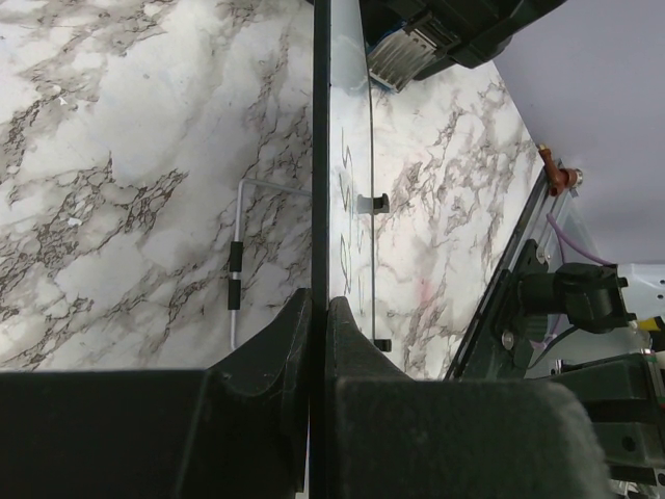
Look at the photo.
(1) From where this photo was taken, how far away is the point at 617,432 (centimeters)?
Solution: roughly 22.7 cm
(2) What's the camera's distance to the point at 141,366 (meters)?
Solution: roughly 0.298 m
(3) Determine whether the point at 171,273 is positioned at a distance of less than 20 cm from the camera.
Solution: no
